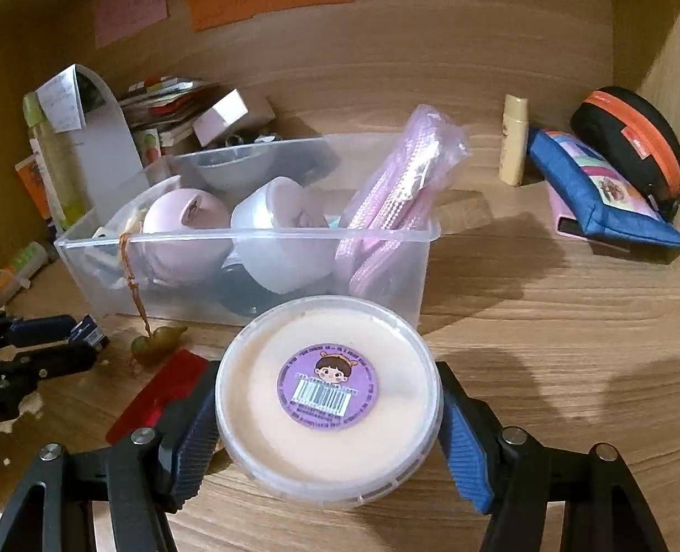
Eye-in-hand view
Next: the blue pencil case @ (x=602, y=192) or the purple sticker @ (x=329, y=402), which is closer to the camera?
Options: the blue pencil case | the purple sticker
the purple sticker
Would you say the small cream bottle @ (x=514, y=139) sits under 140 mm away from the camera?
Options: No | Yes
No
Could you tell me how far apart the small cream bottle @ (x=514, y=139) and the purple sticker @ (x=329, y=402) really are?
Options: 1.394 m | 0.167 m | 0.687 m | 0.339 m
0.339 m
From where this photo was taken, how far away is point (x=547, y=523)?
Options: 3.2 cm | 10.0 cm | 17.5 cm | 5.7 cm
10.0 cm
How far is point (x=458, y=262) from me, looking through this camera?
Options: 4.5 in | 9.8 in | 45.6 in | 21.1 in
9.8 in
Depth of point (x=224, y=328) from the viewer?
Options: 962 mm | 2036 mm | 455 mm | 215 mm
215 mm
